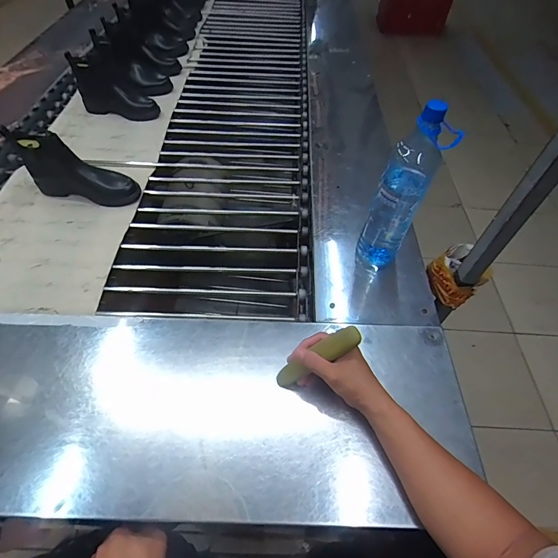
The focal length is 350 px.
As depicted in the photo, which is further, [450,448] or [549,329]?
[549,329]

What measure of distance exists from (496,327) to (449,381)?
1.25 meters

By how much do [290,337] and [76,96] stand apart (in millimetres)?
1083

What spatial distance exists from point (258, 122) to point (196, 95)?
26.7 centimetres

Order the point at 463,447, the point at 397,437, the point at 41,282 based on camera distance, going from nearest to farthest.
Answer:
1. the point at 397,437
2. the point at 463,447
3. the point at 41,282

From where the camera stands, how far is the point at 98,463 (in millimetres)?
489

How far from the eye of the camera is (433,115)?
49.4 cm

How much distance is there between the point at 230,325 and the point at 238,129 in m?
0.73

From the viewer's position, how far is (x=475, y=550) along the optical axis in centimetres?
39.5

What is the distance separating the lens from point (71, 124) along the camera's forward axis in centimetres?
103.7

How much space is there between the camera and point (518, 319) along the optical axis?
62.41 inches

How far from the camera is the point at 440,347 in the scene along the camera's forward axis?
0.60 meters

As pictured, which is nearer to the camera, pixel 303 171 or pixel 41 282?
pixel 41 282

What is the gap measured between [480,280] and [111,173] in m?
0.83

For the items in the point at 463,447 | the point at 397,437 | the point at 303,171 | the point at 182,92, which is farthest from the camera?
the point at 182,92

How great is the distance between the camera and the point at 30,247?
0.77 m

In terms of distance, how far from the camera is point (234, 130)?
109.9 centimetres

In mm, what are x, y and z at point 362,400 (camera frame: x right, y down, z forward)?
(117, 170, 489)

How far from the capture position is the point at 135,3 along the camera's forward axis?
131.0 cm

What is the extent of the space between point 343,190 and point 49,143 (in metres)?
1.26

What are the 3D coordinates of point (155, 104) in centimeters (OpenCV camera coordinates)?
(-37.2, -52.3, 105.1)

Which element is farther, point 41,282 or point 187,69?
point 187,69

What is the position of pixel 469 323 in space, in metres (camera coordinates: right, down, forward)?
(0.894, 0.211, 1.646)
